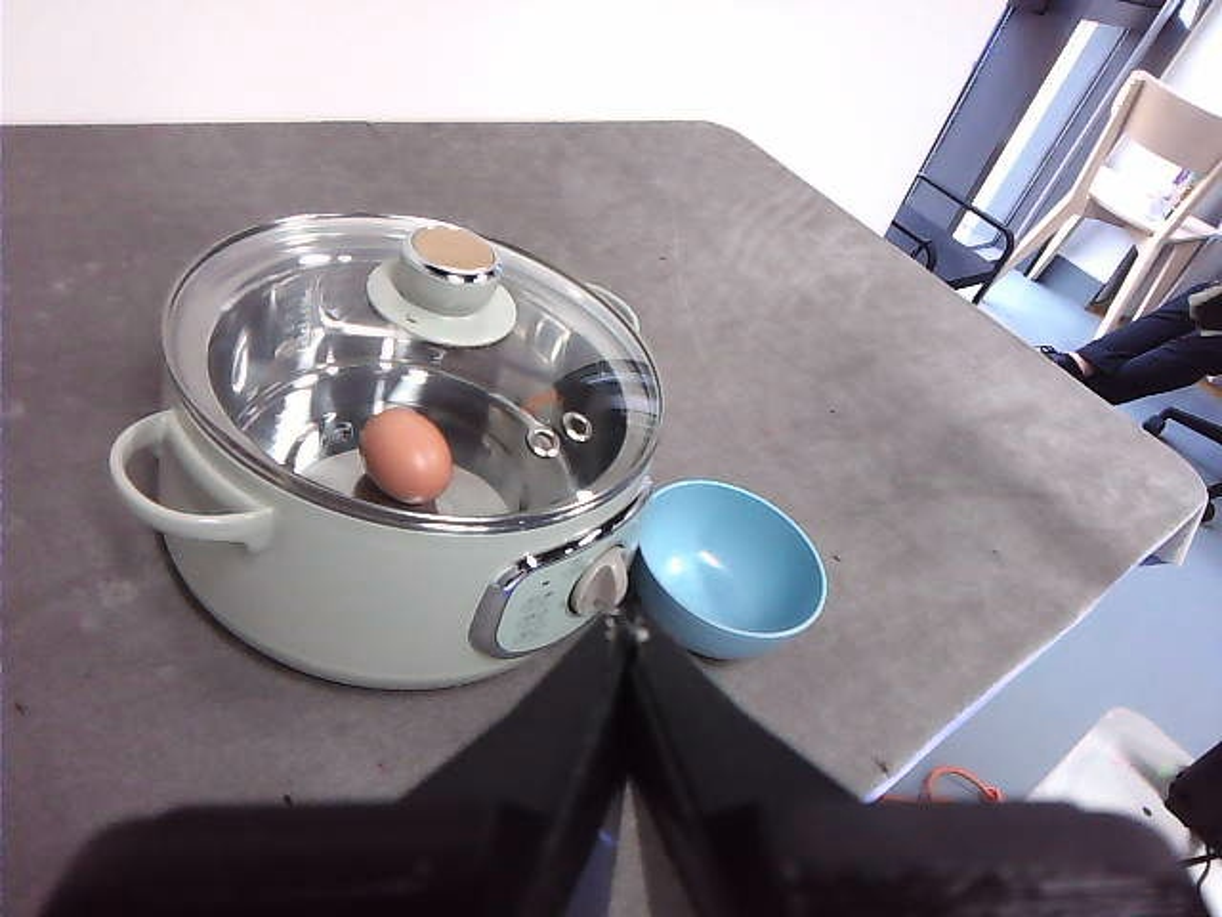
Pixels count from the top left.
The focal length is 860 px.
If only the left half of the picture were blacked out, would the egg at x=405, y=449 be mostly blacked out too?
A) yes
B) no
Answer: A
Would the NumPy slice img[:, :img.shape[1] // 2] include the lid?
A) no
B) yes
Answer: B
If you covered the half of the photo that does show the lid, which half would stay visible, right or left?
A) left
B) right
Answer: B
